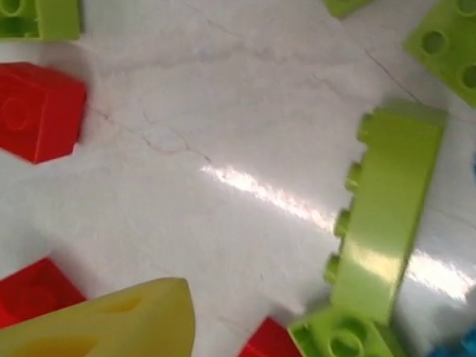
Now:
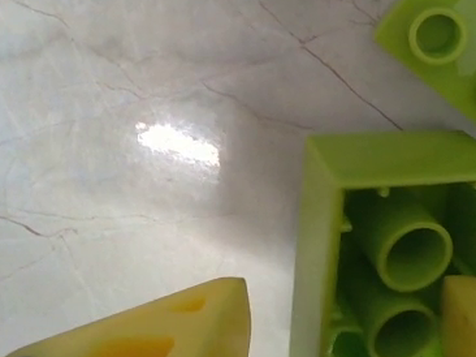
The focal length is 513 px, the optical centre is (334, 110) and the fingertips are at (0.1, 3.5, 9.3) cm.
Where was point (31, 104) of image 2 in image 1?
[220, 85]
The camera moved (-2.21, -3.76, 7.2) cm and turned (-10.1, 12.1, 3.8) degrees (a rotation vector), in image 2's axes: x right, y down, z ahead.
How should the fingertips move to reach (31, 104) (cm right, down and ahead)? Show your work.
Match in image 1: (220, 85)
Lens distortion: small
With the camera's turn undone = (220, 85) rotated by (10.1, -12.1, -3.8) degrees = (89, -1)
Disparity in y = -1 - 104 = -105 px
Pixels from centre = -1 - 110 = -111 px
Depth = (focal length · move down - pixels from centre · move ahead) / disparity = (513 · (-3.76) - (-111) · 7.2) / (-105) = (-1928.88 - (-799.2)) / (-105) = -1129.68 / (-105) = 10.8 cm
Right of the camera = (x - centre x) · depth / focal length = (31 - 334) · 10.8 / 513 = -6.4 cm
Down from the camera = (y - centre y) · depth / focal length = (104 - 110) · 10.8 / 513 = -0.1 cm
From the fingertips = (right, down, depth) - fingertips = (-6.4, -0.1, 10.8) - (0.1, 3.5, 9.3) = (-6.5, -3.6, 1.5) cm
Is that point where the fingertips would close? no
